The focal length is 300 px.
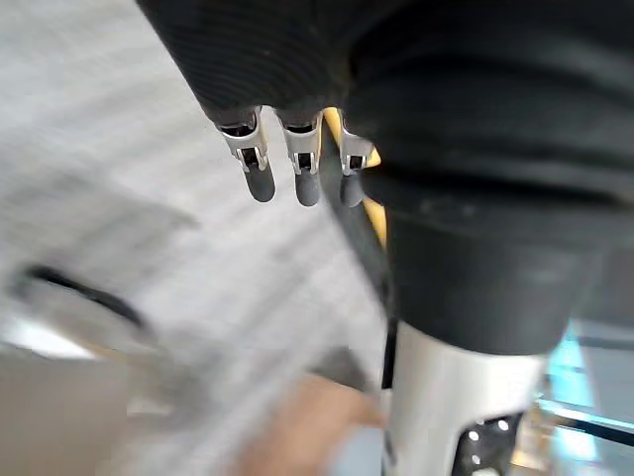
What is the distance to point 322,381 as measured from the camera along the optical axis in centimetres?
59.0

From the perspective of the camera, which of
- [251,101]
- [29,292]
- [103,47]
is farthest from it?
[103,47]

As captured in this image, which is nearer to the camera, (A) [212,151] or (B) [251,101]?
(B) [251,101]

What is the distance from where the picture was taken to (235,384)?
0.522m

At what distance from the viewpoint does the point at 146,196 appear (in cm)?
46.1

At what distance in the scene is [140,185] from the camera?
18.03 inches

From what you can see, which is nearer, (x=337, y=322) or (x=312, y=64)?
(x=312, y=64)

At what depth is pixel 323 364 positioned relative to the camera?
0.638 metres

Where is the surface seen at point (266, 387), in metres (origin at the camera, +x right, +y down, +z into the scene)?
(-0.110, 0.259, 0.557)

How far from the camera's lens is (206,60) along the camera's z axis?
74mm

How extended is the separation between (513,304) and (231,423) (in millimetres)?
585

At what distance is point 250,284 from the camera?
55.2 centimetres

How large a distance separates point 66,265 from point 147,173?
0.554 ft

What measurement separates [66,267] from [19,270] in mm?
47

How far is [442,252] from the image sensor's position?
4.9cm

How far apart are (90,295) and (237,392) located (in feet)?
0.907

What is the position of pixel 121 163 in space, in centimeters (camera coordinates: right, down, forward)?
(-30.5, -12.6, 44.5)

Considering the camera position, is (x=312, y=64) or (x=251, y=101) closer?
(x=312, y=64)

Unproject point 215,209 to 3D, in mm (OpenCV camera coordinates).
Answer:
(-193, -67, 523)

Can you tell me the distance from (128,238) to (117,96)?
215 mm

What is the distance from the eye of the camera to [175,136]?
49.3cm

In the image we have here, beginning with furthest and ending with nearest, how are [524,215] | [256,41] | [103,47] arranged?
[103,47]
[256,41]
[524,215]
